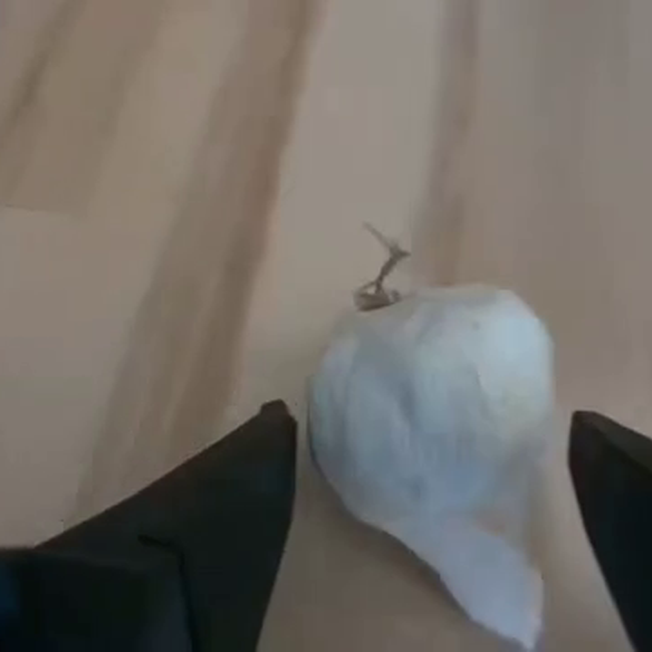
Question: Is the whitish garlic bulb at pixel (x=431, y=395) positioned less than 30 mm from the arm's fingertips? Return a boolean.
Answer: True

